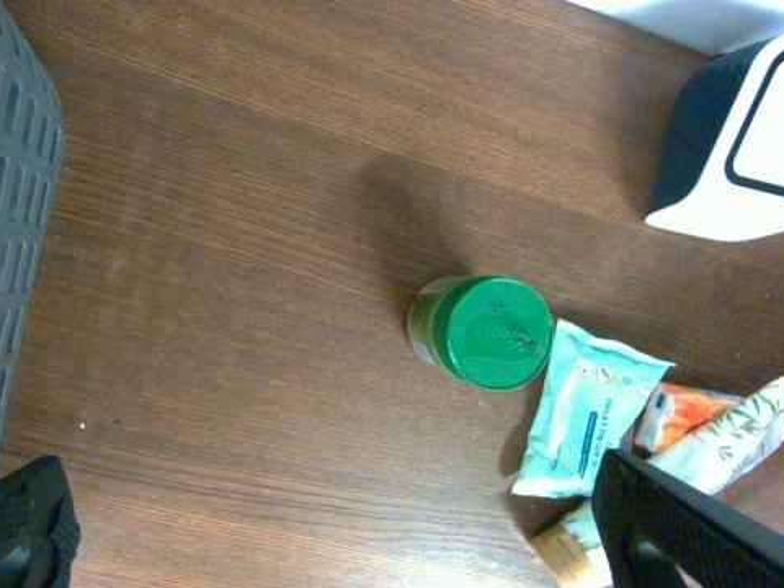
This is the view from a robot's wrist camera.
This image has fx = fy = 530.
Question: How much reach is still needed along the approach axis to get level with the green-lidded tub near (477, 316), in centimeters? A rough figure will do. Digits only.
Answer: 19

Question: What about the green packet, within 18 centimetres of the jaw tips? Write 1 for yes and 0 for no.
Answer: 0

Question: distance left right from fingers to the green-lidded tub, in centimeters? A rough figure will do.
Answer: right: 8

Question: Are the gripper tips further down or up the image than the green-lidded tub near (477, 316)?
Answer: down

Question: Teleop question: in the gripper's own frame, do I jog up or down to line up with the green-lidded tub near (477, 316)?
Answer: down

